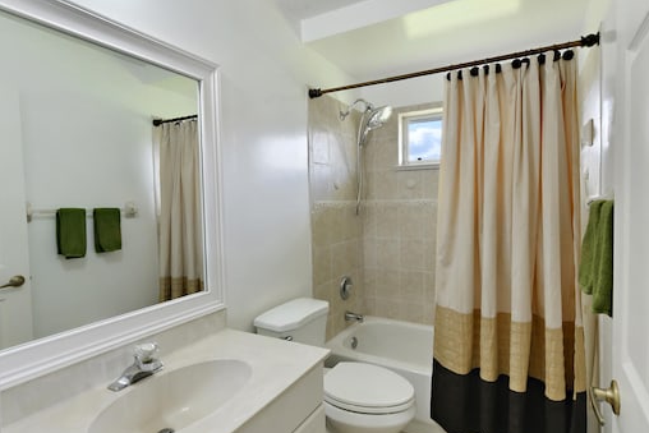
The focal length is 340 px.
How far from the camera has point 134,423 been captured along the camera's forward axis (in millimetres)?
1068

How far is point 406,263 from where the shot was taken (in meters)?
2.69

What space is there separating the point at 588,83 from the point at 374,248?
68.7 inches

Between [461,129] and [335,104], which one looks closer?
[461,129]

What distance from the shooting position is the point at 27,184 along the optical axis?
1042mm

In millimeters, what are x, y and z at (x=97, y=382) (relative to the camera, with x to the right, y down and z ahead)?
(-696, 516, 1087)

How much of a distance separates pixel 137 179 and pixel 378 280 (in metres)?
1.99

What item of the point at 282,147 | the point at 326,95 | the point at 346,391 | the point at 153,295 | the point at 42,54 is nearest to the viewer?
the point at 42,54

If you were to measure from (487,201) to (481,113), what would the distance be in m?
0.47

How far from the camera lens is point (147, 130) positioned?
134cm

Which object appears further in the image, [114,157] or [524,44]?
[524,44]

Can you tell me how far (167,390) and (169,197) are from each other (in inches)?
27.7

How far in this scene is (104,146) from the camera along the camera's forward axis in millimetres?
1216

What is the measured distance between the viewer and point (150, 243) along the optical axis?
1.35m

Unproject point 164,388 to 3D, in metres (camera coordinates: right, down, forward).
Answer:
(-0.53, 0.58, 1.16)

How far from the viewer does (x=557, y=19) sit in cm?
183

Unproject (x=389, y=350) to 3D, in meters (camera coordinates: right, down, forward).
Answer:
(0.52, 1.06, 2.62)

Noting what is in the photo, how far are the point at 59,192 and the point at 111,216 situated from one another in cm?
17

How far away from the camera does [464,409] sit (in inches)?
68.5

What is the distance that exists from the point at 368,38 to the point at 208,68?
3.39ft

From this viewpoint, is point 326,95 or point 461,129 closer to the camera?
point 461,129

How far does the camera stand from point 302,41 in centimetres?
208

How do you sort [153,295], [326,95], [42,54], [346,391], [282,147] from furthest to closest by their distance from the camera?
1. [326,95]
2. [282,147]
3. [346,391]
4. [153,295]
5. [42,54]
